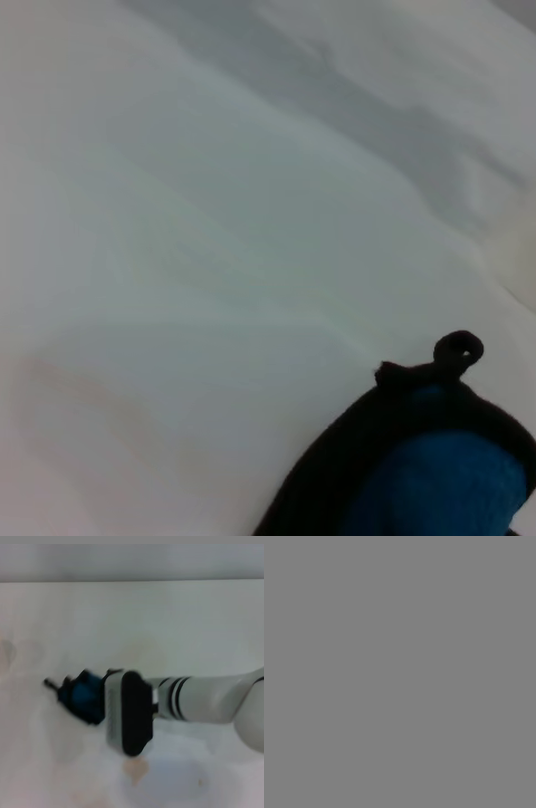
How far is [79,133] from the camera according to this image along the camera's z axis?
0.230 m

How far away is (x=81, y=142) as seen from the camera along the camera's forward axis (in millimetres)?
228

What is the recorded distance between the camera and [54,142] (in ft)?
0.728

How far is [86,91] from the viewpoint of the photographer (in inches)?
9.57
